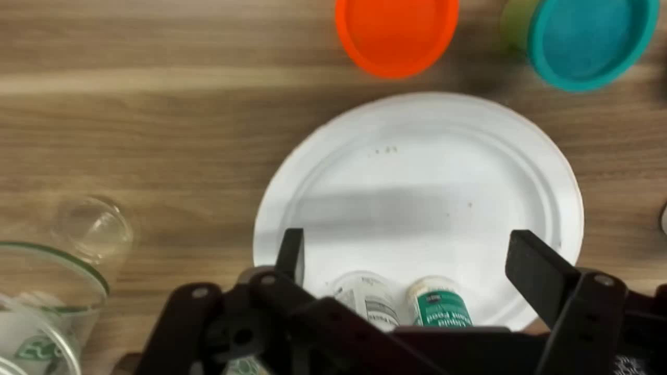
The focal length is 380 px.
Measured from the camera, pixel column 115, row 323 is thirty-one centimetres away.
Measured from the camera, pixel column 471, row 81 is twenty-three centimetres away.
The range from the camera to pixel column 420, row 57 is sixteen centimetres.
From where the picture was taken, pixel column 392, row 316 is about twenty-six centimetres away.
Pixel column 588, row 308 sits ten centimetres from the camera.
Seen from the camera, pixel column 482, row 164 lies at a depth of twenty-five centimetres.
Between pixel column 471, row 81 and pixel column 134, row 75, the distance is twenty centimetres.
